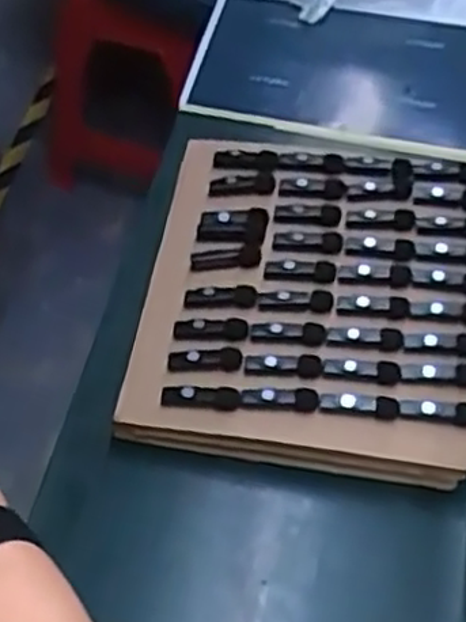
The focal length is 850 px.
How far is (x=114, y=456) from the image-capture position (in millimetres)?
736

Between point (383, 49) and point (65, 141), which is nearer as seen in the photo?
point (383, 49)

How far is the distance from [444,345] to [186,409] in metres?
0.233

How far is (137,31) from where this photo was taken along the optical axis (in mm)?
1591

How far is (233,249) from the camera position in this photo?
0.821 metres

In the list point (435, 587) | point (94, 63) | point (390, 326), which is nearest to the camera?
point (435, 587)

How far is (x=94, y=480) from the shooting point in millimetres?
721

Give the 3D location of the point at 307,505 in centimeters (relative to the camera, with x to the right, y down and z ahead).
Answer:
(6.5, 16.8, 72.0)

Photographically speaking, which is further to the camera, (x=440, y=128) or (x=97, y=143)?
(x=97, y=143)

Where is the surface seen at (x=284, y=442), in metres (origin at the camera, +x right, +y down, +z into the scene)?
(0.043, 0.110, 0.702)

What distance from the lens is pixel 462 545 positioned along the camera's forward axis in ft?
2.290

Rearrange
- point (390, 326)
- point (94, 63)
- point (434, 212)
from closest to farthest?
1. point (390, 326)
2. point (434, 212)
3. point (94, 63)

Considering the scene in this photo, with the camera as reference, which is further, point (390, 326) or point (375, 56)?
point (375, 56)

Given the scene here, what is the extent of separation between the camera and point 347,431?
701 mm

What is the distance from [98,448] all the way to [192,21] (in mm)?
990

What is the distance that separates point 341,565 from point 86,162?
1447 mm

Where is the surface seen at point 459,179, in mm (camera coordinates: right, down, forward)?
(226, -129, 874)

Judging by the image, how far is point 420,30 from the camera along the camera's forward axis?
1115mm

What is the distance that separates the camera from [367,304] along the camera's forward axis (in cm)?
78.1

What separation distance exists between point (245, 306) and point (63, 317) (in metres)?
1.133

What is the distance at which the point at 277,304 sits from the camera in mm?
777

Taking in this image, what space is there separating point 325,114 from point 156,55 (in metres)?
0.657

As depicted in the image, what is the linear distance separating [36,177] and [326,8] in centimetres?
107.9
